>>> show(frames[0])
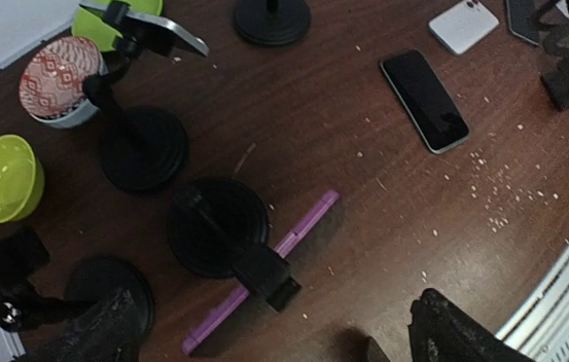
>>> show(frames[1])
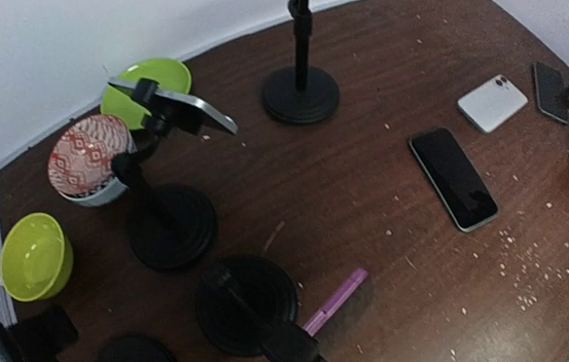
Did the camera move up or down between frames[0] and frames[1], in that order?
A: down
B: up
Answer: B
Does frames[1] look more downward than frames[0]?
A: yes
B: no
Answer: B
